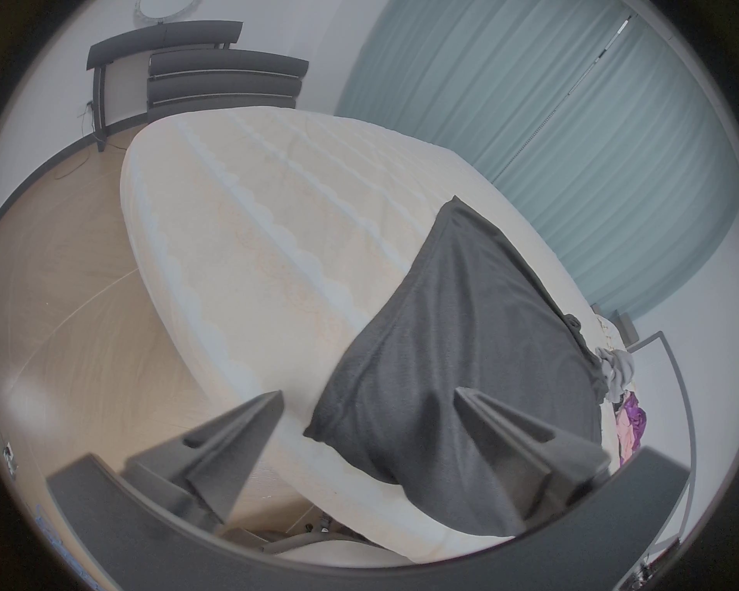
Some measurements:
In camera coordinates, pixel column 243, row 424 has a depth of 5.9 centimetres.
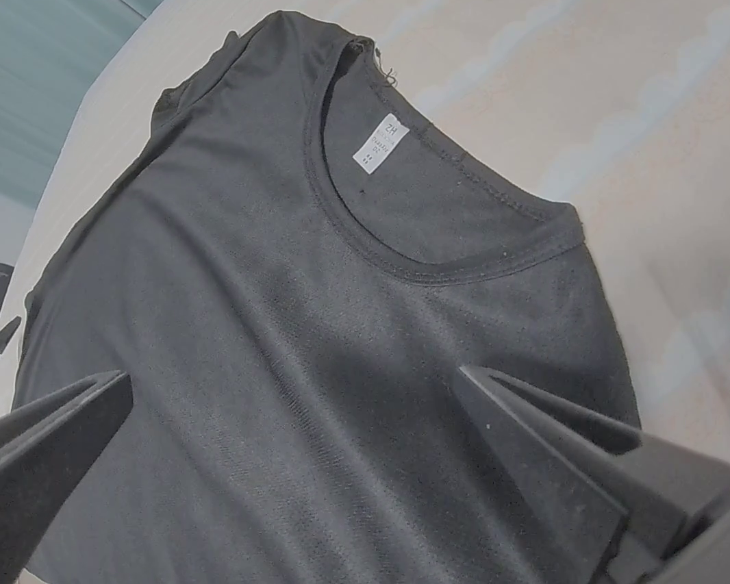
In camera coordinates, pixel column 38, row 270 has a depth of 48.4 centimetres.
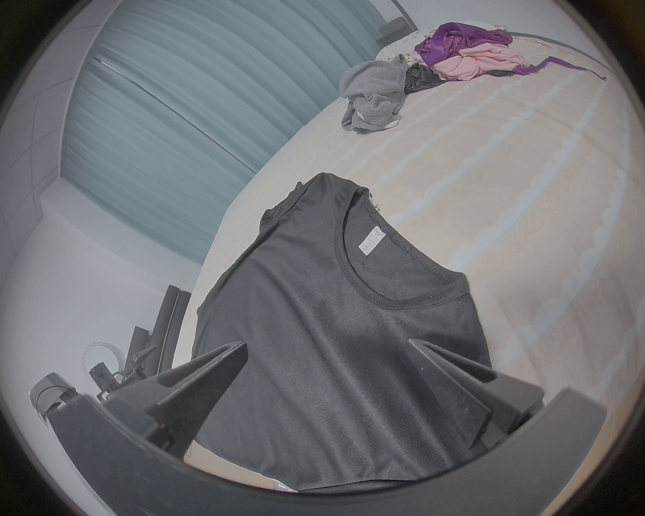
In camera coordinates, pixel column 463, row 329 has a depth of 9.4 centimetres.
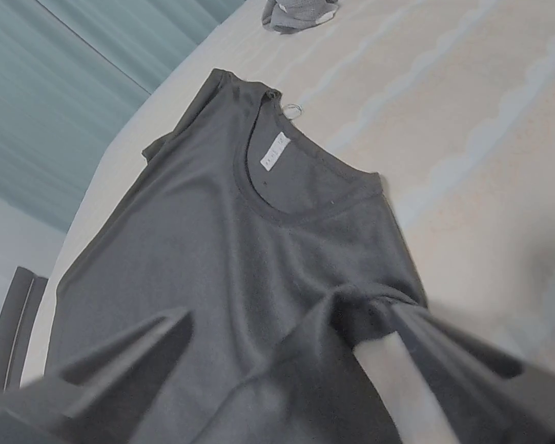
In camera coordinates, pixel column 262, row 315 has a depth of 15.2 centimetres.
